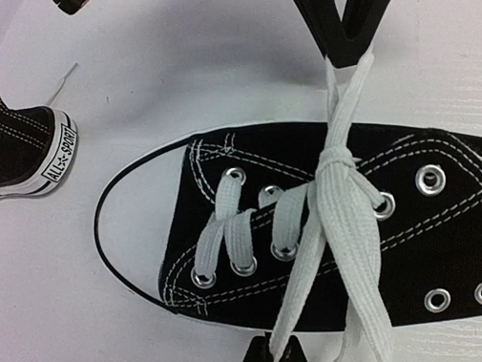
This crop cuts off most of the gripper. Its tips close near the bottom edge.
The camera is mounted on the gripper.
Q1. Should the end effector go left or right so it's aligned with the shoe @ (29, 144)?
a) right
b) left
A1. b

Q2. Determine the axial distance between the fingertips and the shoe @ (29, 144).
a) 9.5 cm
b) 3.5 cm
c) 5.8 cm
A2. a

